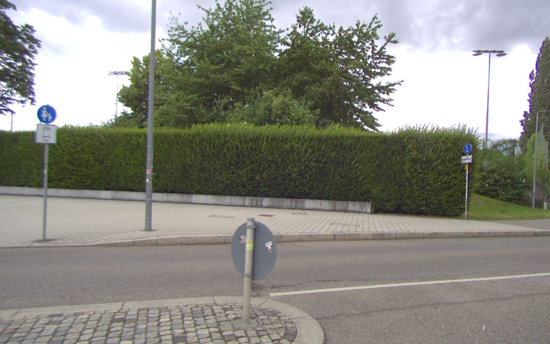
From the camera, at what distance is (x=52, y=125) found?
25.5 feet

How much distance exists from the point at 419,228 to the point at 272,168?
8187 mm

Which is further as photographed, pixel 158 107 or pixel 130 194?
pixel 158 107

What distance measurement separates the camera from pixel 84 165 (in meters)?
19.7

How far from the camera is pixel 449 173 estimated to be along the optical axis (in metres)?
15.4

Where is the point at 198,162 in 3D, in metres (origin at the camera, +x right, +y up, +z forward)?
(-4.03, 0.46, 17.95)

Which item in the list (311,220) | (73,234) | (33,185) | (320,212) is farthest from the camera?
(33,185)

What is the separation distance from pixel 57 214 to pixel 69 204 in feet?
11.8

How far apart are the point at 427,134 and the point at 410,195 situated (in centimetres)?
281

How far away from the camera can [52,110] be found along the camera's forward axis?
7.90 m

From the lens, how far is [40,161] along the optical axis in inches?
799

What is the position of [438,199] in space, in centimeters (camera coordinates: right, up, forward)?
(751, -121, 1559)

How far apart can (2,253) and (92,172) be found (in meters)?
14.1

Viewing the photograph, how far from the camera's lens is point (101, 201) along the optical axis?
1635 centimetres

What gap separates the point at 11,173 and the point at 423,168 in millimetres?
23578

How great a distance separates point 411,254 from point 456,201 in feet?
31.8

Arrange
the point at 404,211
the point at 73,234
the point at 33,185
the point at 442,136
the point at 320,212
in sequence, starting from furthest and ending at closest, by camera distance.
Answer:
the point at 33,185 → the point at 404,211 → the point at 442,136 → the point at 320,212 → the point at 73,234

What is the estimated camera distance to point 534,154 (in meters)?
35.4

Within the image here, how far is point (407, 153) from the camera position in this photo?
1567 cm

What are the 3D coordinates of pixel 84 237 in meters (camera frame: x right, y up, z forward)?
(-4.42, -1.46, 7.90)

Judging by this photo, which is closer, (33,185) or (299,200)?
(299,200)

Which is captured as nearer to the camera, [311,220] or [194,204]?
[311,220]

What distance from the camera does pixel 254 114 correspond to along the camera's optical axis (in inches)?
815
